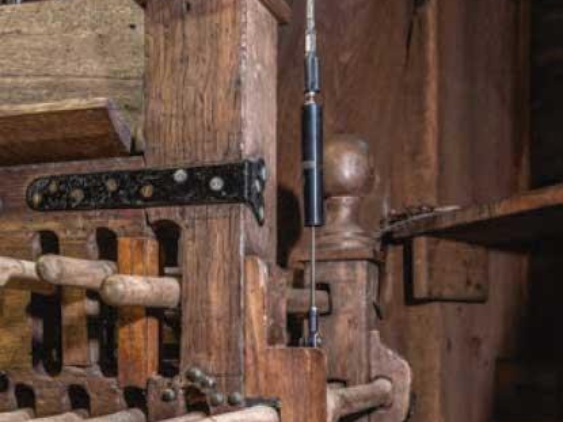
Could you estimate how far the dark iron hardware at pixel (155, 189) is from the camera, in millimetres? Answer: The dark iron hardware at pixel (155, 189) sits about 1142 millimetres away.
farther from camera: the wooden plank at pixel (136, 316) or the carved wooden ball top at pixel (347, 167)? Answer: The carved wooden ball top.
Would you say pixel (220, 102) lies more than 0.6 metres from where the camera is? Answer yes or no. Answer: Yes.
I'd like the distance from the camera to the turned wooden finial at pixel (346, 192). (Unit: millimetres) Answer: The depth is 1498 millimetres.
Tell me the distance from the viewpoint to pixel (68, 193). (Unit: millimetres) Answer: Around 1167 millimetres.
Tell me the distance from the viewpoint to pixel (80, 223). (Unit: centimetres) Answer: Pixel (80, 223) sits about 117 centimetres away.
